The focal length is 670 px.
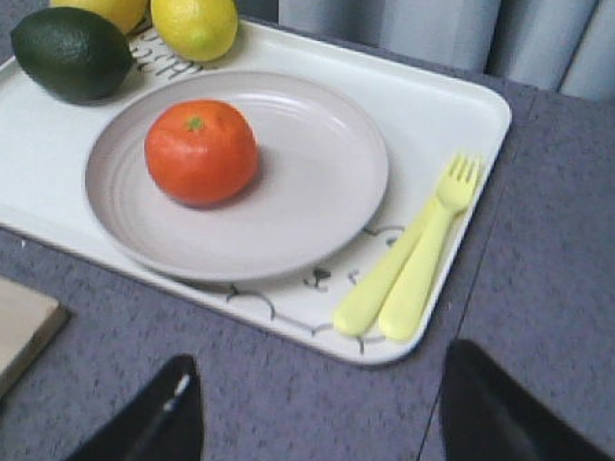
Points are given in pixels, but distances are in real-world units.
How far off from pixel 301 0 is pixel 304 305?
29.9 centimetres

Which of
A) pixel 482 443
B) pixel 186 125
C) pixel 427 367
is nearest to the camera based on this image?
pixel 482 443

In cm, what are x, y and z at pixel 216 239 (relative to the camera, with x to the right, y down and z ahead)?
(-5.8, 0.6, 43.1)

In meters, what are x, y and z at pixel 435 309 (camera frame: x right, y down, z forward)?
(0.076, 0.047, 0.401)

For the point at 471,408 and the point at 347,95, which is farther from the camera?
the point at 347,95

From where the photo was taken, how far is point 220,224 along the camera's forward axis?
44.0 cm

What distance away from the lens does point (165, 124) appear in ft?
1.375

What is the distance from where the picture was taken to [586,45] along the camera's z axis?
51.0cm

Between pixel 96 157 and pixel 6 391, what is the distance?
15.8cm

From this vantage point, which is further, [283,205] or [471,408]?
[283,205]

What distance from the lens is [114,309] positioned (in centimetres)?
39.9

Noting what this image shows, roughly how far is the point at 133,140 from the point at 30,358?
6.72 inches

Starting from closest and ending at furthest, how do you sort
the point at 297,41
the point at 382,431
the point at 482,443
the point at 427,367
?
1. the point at 482,443
2. the point at 382,431
3. the point at 427,367
4. the point at 297,41

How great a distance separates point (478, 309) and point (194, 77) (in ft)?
0.867

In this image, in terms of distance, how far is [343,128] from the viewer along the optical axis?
0.498 m

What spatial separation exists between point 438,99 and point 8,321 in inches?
13.45

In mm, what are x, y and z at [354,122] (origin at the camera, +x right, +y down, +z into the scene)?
(34, -78, 487)

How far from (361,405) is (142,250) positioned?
16.1cm

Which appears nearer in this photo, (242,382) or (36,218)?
(242,382)

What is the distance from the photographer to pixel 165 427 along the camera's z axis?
0.293 ft

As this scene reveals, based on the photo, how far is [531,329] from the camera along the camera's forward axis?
39.3 cm

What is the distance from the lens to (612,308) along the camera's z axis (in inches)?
15.94

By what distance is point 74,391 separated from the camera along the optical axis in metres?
0.365
